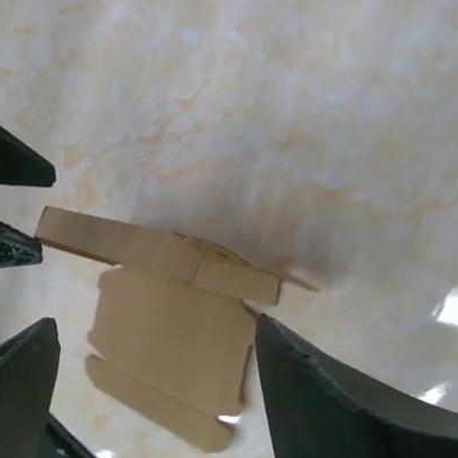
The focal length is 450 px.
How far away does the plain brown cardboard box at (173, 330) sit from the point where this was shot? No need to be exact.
roughly 0.34 meters
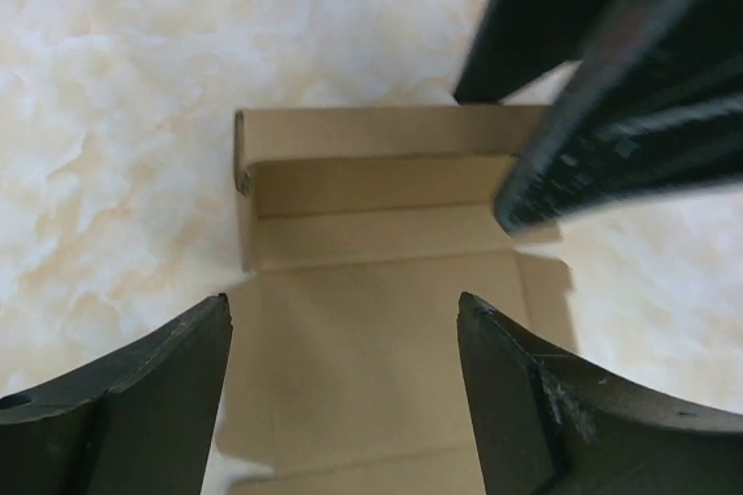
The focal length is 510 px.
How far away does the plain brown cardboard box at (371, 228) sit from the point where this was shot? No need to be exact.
roughly 0.24 meters
